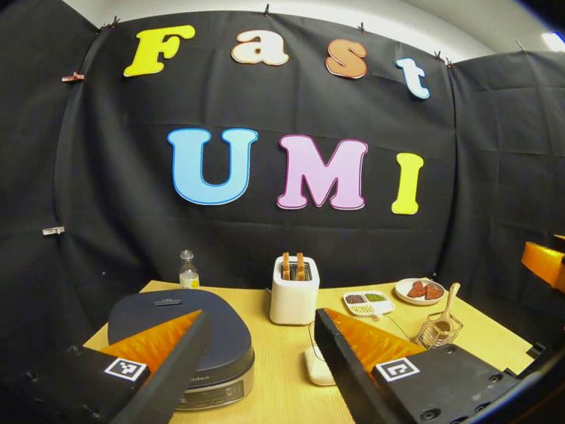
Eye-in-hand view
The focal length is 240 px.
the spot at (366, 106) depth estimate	832mm
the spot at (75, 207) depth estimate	685mm
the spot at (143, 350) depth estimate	79mm
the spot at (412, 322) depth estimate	578mm
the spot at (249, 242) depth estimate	848mm
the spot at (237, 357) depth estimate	265mm
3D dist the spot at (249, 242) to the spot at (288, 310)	340mm
